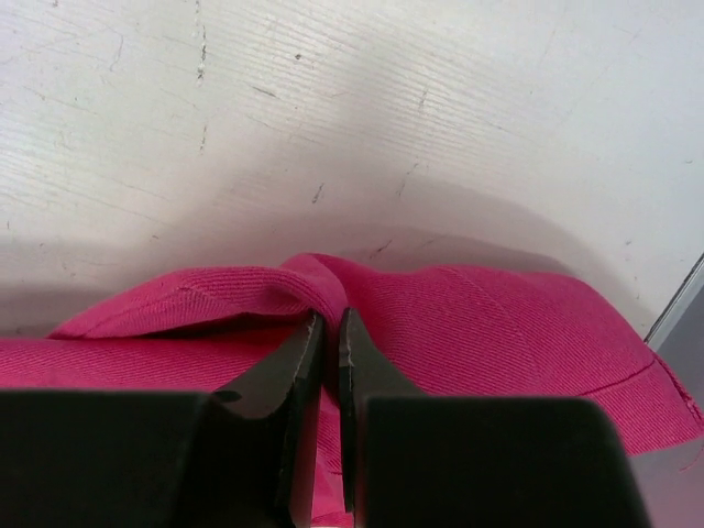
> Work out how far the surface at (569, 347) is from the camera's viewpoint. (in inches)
7.5in
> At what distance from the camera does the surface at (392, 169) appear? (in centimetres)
21.8cm
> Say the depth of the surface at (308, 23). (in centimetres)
19.4cm
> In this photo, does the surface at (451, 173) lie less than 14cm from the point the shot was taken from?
No
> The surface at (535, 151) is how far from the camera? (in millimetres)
213mm
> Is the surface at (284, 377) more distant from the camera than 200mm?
No
